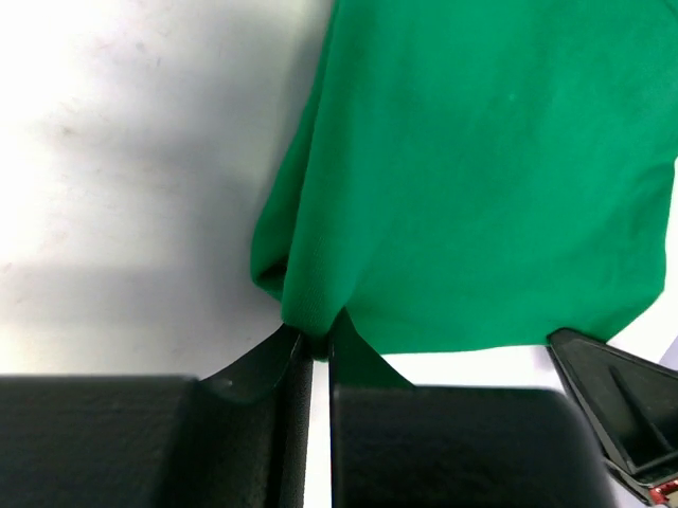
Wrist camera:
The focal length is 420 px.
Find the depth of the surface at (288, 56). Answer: Approx. 4.3 in.
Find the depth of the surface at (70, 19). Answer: Approx. 3.3 in.
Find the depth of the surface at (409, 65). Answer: Approx. 4.9 in.
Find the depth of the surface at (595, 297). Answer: Approx. 9.6 in.
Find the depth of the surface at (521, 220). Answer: Approx. 7.4 in.
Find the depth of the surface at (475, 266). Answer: Approx. 7.2 in.
